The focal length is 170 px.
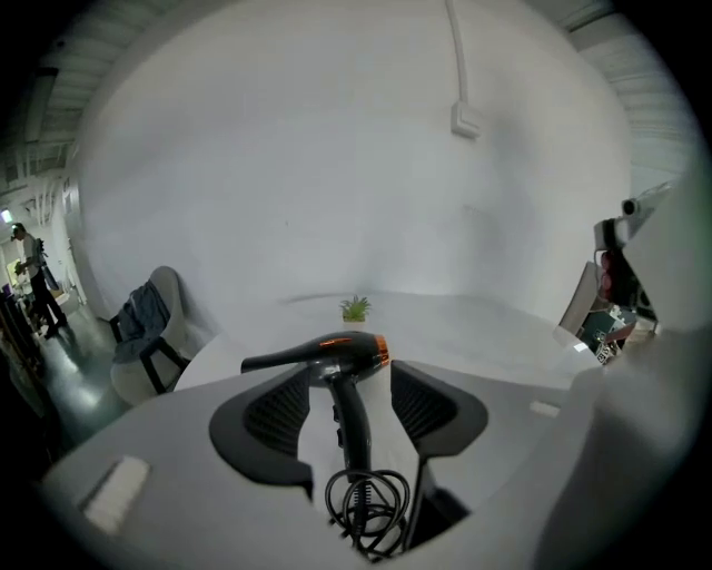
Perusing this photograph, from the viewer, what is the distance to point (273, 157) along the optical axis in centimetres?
40.5

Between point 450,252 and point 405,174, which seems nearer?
point 405,174

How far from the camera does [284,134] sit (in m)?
0.375

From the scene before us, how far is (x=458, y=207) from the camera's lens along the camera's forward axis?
1.494 feet

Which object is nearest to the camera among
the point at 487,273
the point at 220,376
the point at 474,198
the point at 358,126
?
the point at 220,376

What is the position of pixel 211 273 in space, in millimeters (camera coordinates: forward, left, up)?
(569, 591, 39)

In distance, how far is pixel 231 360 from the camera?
0.939 feet

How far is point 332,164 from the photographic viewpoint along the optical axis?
41.7 centimetres

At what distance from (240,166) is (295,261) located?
1.201ft

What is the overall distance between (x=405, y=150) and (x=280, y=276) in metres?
0.567

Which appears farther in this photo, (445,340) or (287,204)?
(287,204)

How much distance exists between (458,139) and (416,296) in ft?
1.728

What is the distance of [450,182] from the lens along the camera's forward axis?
16.70 inches

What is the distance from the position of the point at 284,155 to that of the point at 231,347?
53.6 centimetres

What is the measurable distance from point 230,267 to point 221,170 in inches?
13.84

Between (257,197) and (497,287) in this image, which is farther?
(497,287)

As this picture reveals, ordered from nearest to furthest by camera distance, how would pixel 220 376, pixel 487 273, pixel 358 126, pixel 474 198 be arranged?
pixel 220 376
pixel 358 126
pixel 474 198
pixel 487 273

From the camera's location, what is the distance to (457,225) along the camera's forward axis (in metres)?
0.479

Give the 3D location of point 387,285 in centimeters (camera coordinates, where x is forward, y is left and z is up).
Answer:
(56.9, -11.1, -1.0)

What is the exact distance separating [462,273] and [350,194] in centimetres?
46.7

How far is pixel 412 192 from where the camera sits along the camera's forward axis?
0.444 m

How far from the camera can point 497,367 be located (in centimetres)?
29.5

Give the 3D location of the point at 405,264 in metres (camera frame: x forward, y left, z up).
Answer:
(0.538, -0.165, 0.061)
